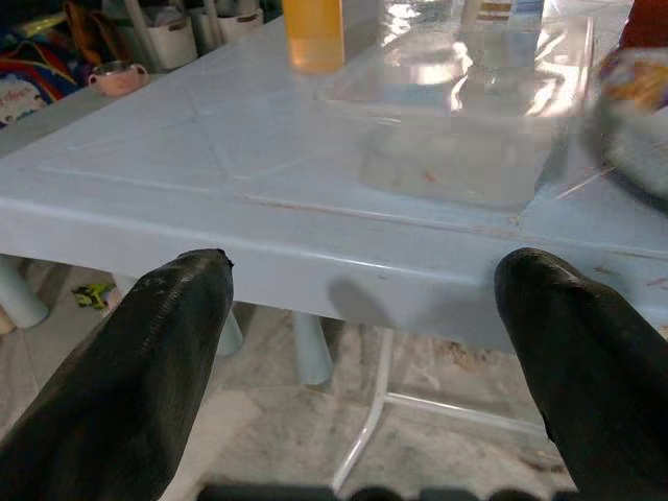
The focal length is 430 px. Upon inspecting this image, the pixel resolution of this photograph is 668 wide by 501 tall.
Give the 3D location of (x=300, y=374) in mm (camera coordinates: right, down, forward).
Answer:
(-86, 274, 942)

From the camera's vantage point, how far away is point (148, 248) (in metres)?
0.204

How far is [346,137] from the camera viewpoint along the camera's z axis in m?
0.262

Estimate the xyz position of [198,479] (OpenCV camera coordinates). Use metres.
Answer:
(-0.269, 0.439, 0.809)

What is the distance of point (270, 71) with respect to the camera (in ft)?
1.248

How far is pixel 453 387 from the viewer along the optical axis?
0.926 meters

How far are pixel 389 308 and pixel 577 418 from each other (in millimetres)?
112

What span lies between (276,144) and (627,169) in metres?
0.188

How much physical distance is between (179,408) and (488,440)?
91.3 centimetres

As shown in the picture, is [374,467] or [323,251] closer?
[323,251]

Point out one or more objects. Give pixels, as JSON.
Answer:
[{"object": "clear plastic tray", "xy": [459, 137]}]

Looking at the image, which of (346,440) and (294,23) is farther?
(346,440)

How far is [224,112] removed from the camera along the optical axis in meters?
0.309

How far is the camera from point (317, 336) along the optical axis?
897mm

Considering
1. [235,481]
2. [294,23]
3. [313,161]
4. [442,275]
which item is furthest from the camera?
[235,481]

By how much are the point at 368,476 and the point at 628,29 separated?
31.15 inches

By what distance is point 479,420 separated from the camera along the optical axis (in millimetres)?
865

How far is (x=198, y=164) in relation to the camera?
246 millimetres
